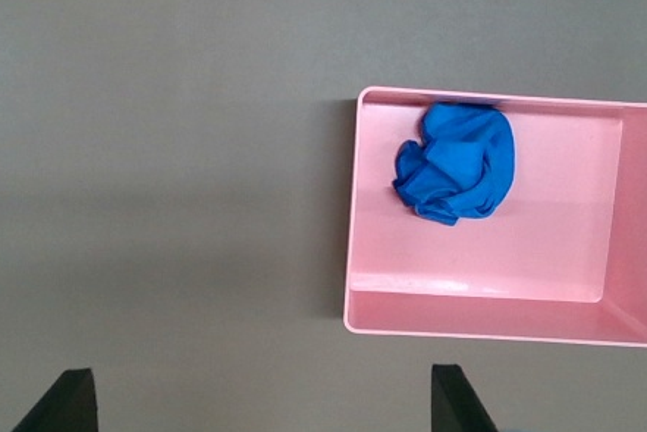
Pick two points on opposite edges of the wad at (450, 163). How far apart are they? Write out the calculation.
Real size ≈ 13.0 cm
Opposite edges: (394, 161), (513, 166)
Size in pixels = √((513 - 394)² + (166 - 161)²) = 119 px
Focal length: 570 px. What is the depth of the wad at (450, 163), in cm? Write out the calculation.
Distance from the camera = focal length × real size / size in pixels = 570 × 13.0 / 119 = 62.3 cm
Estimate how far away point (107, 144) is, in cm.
64.6
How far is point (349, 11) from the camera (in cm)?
62.7
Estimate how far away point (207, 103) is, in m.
0.64
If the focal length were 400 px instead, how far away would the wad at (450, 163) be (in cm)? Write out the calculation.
Distance from the camera = focal length × real size / size in pixels = 400 × 13.0 / 119 = 43.7 cm
